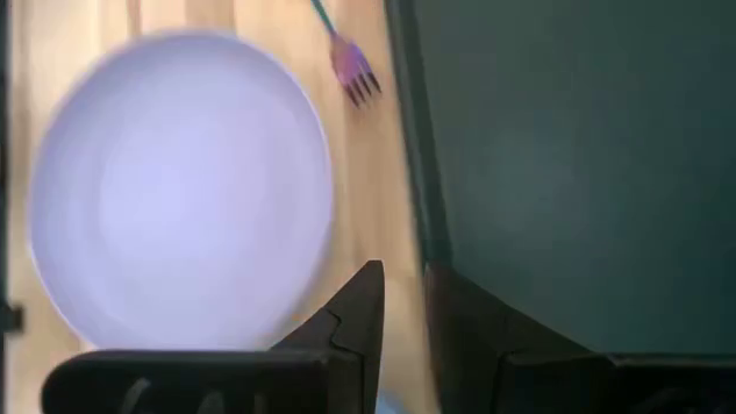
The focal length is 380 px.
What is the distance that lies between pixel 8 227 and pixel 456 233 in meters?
0.396

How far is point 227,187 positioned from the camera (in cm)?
30.3

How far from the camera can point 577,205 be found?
0.253 metres

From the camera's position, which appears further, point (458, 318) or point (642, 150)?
point (642, 150)

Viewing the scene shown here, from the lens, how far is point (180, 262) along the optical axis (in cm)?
30.3

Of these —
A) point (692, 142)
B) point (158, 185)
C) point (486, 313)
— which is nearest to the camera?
point (486, 313)

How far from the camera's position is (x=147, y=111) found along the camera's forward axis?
322 millimetres

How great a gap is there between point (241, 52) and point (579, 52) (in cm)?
24.4

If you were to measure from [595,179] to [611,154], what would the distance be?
2.0 centimetres

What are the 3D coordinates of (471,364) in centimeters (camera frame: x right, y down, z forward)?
(1.9, 2.9, 7.0)

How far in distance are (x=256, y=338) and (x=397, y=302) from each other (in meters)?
0.109

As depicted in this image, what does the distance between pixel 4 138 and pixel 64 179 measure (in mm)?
110

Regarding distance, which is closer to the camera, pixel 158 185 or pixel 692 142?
pixel 692 142

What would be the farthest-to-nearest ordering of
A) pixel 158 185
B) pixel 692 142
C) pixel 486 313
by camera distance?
pixel 158 185, pixel 692 142, pixel 486 313

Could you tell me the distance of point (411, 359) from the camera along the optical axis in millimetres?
265

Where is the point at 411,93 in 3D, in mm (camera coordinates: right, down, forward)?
(32, -83, 278)

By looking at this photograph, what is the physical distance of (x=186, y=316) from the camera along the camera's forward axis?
0.956ft

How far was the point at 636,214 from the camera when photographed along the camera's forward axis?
0.807 ft

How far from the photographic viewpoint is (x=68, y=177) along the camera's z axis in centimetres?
30.5

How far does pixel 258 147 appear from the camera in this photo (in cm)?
30.1

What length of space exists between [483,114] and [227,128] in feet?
0.658

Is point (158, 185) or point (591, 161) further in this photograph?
point (158, 185)

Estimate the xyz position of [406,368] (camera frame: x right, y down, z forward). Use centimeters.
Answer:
(2.7, 11.3, 26.5)
